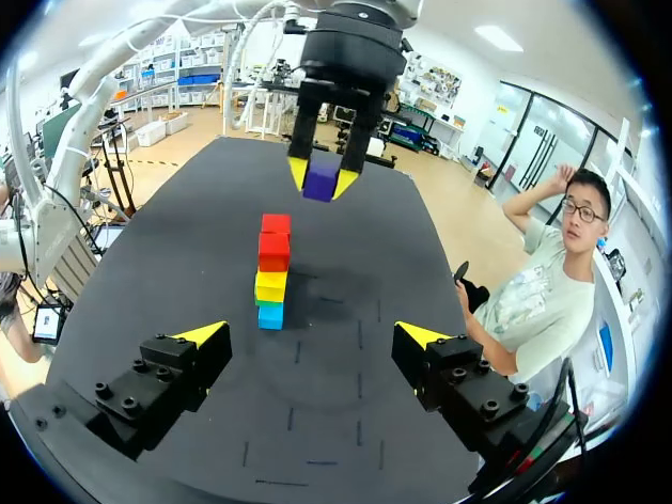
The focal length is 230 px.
Depth to the surface at (484, 185), please. Measure in cm. 312 centimeters
Depth to the surface at (128, 281), please. Measure in cm. 24 centimeters
Depth to the surface at (379, 142), please. Measure in cm. 227 centimeters
Depth to the surface at (324, 394), please. Measure in cm. 23 centimeters
Depth to the surface at (472, 147), please. Measure in cm. 335 centimeters
Depth to the surface at (296, 147), please. Measure in cm. 20 centimeters
Where along the depth axis is the surface at (448, 74), counting from the camera, in cm? 250 centimeters
What's the distance between the surface at (379, 142) and the surface at (296, 147), in cm? 241 centimeters
